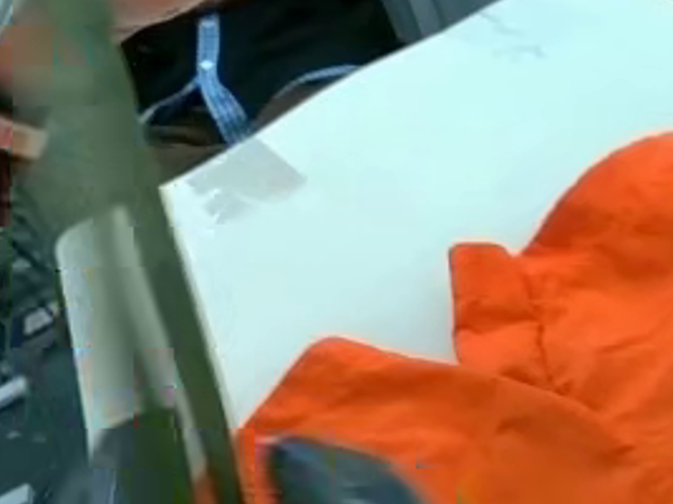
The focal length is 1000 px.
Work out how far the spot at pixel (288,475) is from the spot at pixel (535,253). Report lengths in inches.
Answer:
Roughly 13.6 in
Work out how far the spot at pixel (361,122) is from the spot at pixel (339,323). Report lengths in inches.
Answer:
Roughly 8.5 in
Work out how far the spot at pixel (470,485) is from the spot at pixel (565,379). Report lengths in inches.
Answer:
Roughly 2.2 in
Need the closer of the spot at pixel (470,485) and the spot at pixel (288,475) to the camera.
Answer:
The spot at pixel (288,475)
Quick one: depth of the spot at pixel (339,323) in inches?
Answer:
Roughly 18.2 in
